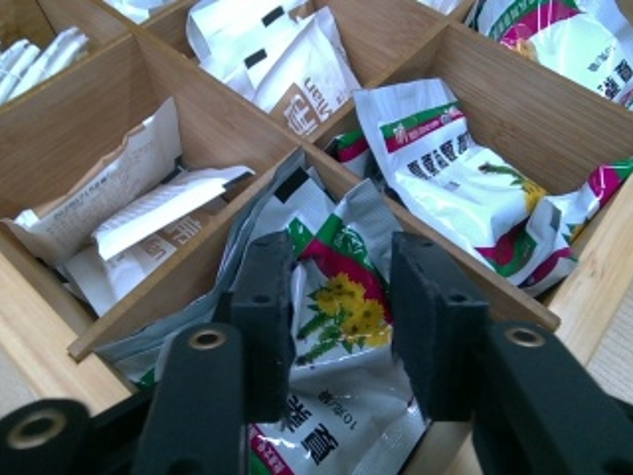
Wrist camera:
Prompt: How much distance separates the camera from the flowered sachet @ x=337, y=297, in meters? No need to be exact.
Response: About 0.09 m from the camera.

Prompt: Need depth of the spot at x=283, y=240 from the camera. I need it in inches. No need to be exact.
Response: Roughly 4 in.

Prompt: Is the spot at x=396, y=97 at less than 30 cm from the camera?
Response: yes

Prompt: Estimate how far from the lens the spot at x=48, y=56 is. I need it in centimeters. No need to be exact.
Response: Somewhere near 14 cm.

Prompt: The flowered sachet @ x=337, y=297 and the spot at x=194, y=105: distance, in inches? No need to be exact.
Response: That's roughly 3 in.

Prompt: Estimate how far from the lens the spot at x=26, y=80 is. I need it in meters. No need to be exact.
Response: Looks like 0.14 m.

